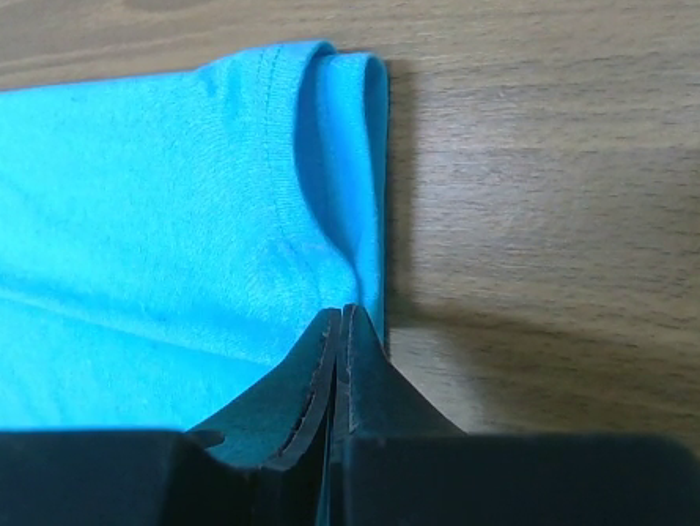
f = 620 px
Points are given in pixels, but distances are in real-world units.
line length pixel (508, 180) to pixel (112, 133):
138 millimeters
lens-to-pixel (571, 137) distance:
140 millimeters
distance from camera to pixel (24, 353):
262 millimeters
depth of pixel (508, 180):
149 millimeters
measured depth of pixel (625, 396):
138 millimeters
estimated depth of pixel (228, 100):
177 millimeters
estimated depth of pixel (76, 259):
234 millimeters
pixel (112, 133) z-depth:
212 millimeters
